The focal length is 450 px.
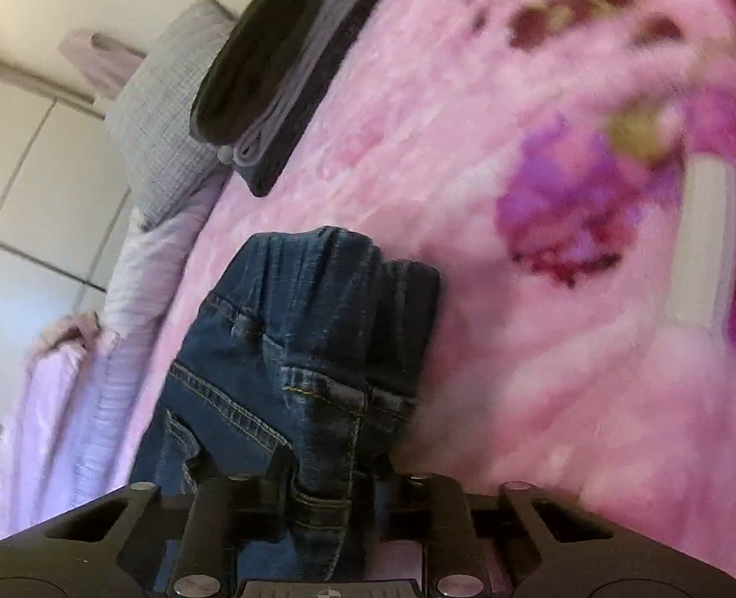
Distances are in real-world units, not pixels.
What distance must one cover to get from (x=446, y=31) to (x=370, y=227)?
0.18 meters

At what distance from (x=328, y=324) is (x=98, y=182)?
2.18 metres

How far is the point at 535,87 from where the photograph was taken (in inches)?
7.51

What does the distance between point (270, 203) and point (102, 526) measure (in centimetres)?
41.8

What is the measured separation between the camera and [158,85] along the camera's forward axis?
661mm

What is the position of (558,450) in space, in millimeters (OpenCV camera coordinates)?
(59, 44, 119)

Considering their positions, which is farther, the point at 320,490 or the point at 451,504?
the point at 320,490

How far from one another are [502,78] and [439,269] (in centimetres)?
11.8

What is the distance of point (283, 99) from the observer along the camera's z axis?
43.3 cm

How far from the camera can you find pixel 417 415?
0.559ft

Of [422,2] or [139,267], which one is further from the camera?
[139,267]

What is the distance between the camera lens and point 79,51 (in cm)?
116.3

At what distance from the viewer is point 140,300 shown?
63.8 cm

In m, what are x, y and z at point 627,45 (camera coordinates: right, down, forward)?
(0.121, -0.120, 0.152)

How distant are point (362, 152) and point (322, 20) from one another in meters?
0.23

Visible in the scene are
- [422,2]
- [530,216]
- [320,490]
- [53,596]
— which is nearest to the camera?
[53,596]

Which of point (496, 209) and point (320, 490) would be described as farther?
point (496, 209)

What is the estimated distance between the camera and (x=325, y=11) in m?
0.41

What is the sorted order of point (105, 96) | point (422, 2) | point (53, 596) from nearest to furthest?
point (53, 596)
point (422, 2)
point (105, 96)

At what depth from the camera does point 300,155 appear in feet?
1.42

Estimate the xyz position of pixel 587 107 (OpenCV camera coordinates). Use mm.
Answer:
(95, -84, 159)

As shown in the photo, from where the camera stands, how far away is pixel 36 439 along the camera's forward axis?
1.725 feet

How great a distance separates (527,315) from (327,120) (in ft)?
1.09
